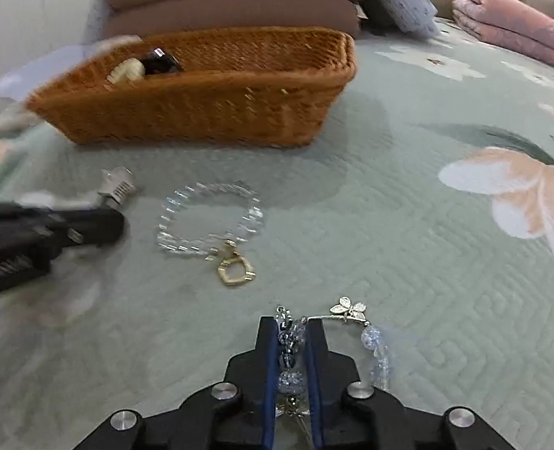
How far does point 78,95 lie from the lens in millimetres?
197

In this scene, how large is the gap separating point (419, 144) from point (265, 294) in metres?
0.180

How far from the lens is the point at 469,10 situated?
0.935 m

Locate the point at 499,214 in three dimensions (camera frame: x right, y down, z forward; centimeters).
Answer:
(14.3, -0.9, 17.7)

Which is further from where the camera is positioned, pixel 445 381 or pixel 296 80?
pixel 296 80

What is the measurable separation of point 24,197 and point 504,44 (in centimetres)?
137.1

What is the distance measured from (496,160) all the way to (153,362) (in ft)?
0.919

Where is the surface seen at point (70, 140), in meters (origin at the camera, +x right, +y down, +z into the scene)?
(-0.195, -0.082, 0.258)

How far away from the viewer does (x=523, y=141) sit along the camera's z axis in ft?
0.854

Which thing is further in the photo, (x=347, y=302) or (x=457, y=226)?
(x=457, y=226)

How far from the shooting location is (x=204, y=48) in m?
0.328

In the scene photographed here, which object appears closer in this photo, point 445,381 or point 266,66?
point 445,381

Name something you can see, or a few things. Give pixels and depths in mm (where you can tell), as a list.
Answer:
- charm bracelet [349,309]
- bed [453,262]: 152 mm

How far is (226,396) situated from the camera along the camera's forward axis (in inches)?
2.93

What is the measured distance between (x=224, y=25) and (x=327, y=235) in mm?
630

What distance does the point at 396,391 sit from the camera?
0.107m

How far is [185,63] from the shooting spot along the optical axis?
1.106 feet

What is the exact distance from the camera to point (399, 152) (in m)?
0.230
